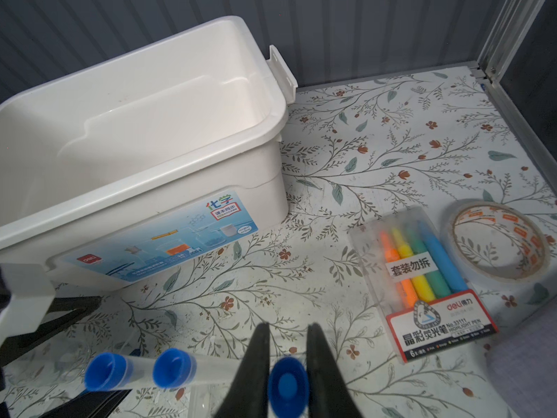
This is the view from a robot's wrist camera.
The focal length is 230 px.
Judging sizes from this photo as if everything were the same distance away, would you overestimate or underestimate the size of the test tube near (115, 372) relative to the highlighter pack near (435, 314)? overestimate
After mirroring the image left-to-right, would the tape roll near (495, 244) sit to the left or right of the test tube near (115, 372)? left
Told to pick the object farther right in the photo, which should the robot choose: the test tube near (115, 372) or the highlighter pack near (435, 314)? the highlighter pack
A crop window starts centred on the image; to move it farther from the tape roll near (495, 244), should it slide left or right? left
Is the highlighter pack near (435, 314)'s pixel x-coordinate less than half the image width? no
